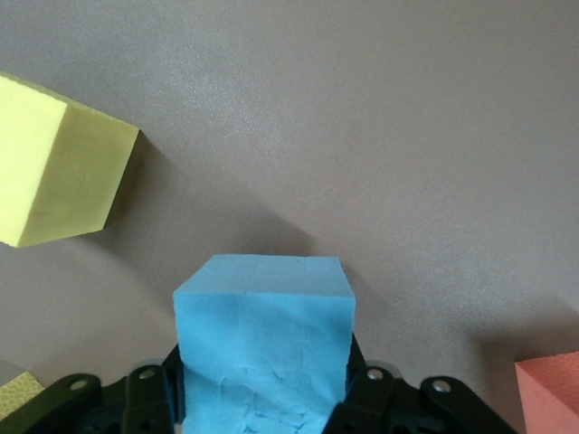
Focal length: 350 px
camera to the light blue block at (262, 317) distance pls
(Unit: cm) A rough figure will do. 12 cm.
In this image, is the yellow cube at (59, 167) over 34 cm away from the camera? No.
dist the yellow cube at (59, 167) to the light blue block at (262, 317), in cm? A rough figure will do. 11 cm.
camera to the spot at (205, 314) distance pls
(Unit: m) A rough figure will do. 0.12 m.
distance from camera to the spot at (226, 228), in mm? 196 mm.
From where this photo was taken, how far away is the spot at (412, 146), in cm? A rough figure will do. 19 cm.
